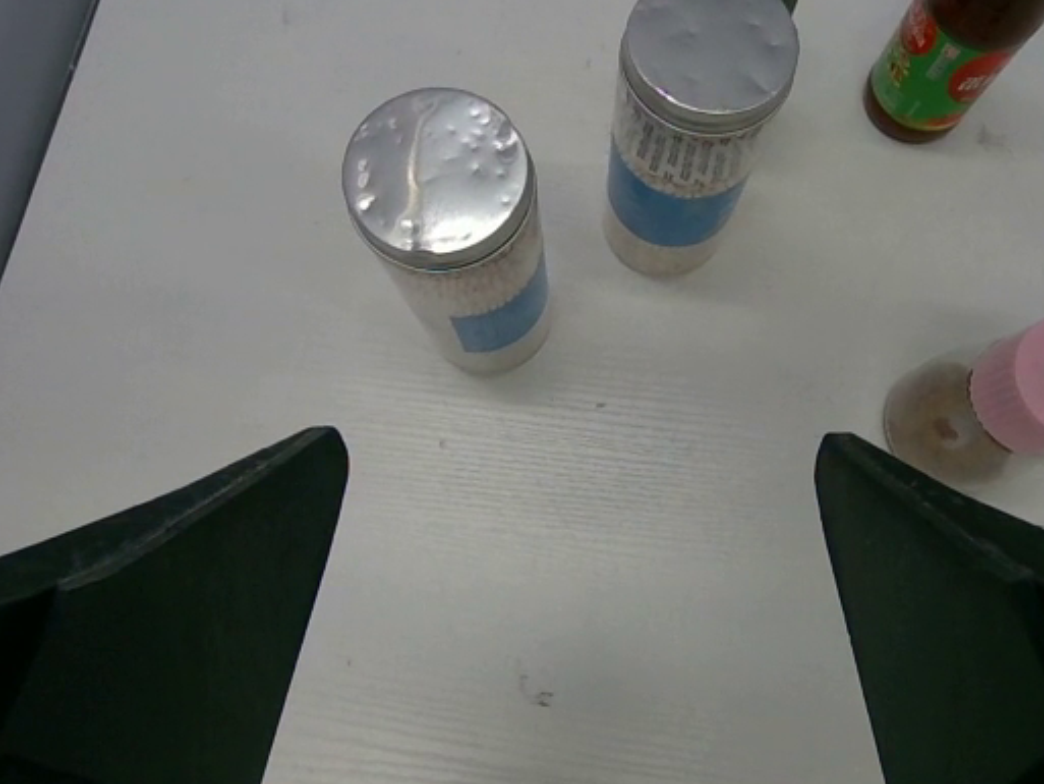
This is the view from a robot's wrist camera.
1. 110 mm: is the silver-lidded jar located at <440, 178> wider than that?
No
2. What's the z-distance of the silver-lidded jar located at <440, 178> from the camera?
Estimated at 235 mm.
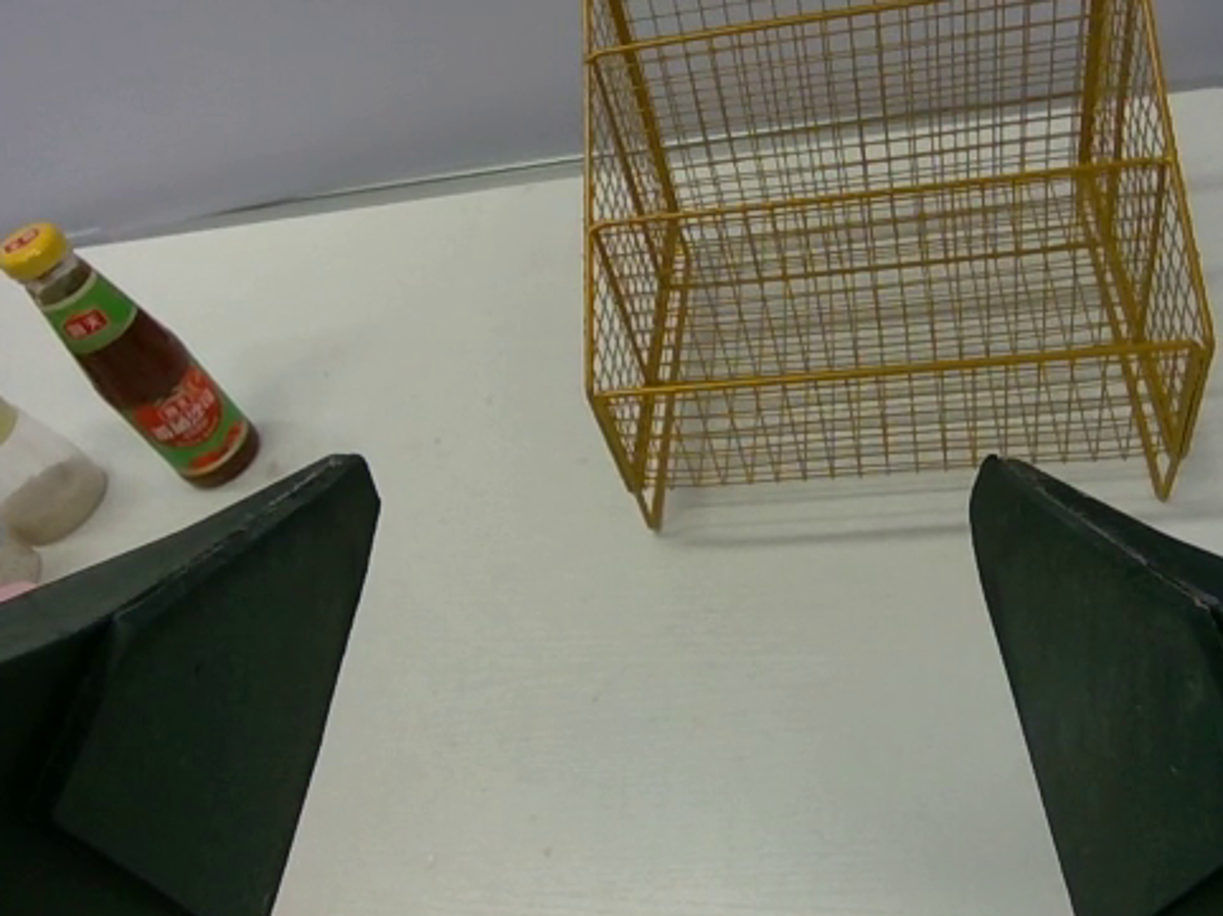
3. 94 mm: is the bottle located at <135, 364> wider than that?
No
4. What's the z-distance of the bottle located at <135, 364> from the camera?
Estimated at 549 mm.
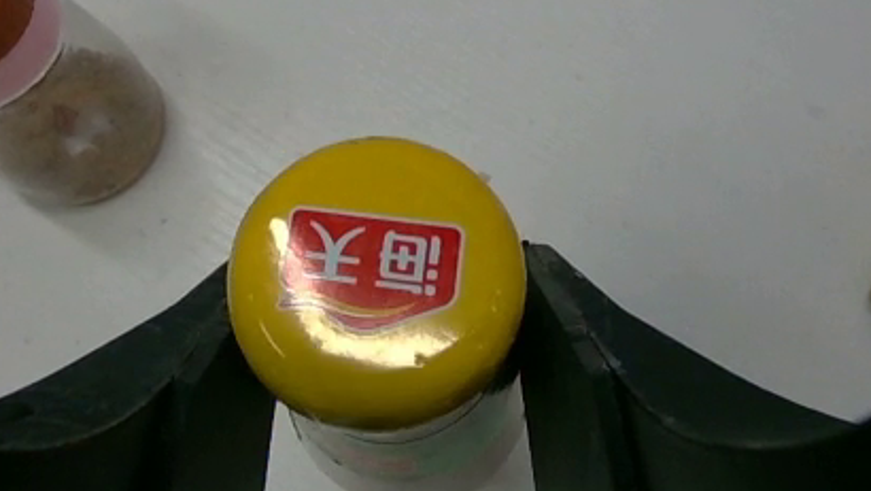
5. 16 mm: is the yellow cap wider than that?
Yes
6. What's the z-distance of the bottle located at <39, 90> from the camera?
Estimated at 233 mm.
